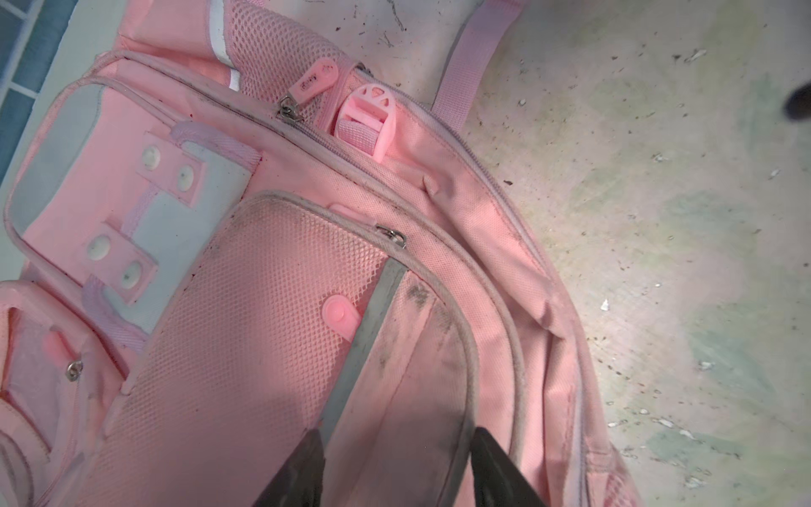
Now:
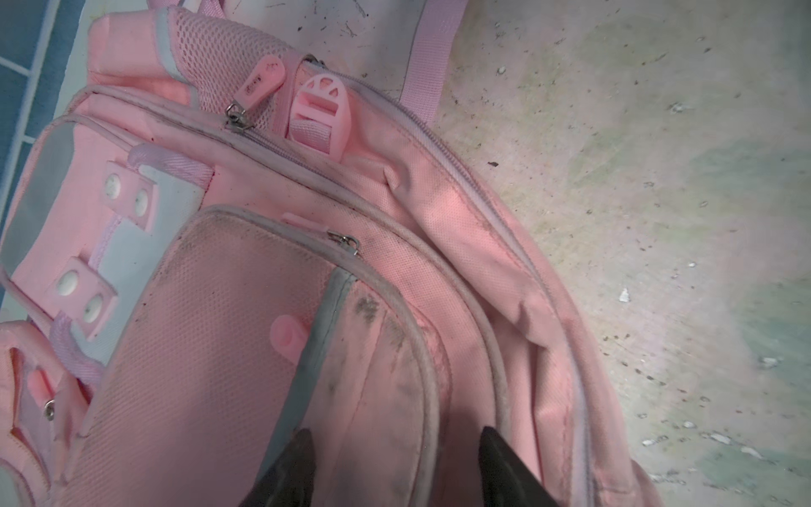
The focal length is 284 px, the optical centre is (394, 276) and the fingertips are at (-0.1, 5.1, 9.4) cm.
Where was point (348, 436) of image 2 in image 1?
[392, 403]
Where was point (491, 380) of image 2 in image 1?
[512, 365]
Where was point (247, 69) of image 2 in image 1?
[299, 65]
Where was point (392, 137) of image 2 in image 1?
[436, 149]
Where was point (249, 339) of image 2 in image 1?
[304, 316]
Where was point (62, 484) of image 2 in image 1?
[102, 438]
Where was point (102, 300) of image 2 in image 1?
[141, 268]
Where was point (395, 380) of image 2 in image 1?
[440, 357]
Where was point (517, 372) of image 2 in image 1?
[533, 359]
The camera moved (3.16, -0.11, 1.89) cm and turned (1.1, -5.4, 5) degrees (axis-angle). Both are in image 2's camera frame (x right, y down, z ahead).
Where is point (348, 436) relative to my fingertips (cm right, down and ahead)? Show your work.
Match in image 1: (392, 403)
Lens distortion: small
Without the rotation = (392, 403) rotated by (-1.1, 5.4, -5) degrees = (430, 409)
Parallax in x = 430 − 348 = 82 px
Pixels from centre = 430 − 394 = 36 px
Depth = (focal length × move right − pixels from centre × move ahead) ÷ parallax = (284 × 3.16 − 36 × 1.89) ÷ 82 = (897.44 − 68.04) ÷ 82 = 829.4 ÷ 82 = 10.1 cm
Right of the camera ≈ -1.6 cm
Down from the camera ≈ 5.3 cm
Offset = (right, down, depth) − fingertips = (-1.6, 5.3, 10.1) − (-0.1, 5.1, 9.4) = (-1.5, 0.2, 0.7) cm
Is that point where the fingertips would close? maybe
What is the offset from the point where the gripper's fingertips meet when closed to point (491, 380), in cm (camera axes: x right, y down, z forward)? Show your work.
Match in image 1: (512, 365)
Lens distortion: small
Without the rotation = (512, 365) rotated by (-1.1, 5.4, -5) degrees = (554, 363)
Parallax in x = 554 − 491 = 63 px
Pixels from centre = 554 − 394 = 160 px
Depth = (focal length × move right − pixels from centre × move ahead) ÷ parallax = (284 × 3.16 − 160 × 1.89) ÷ 63 = (897.44 − 302.4) ÷ 63 = 595.04 ÷ 63 = 9.4 cm
Right of the camera ≈ 3.2 cm
Down from the camera ≈ 3.2 cm
Offset = (right, down, depth) − fingertips = (3.2, 3.2, 9.4) − (-0.1, 5.1, 9.4) = (3.3, -1.9, 0.0) cm
Is that point where the fingertips would close? maybe
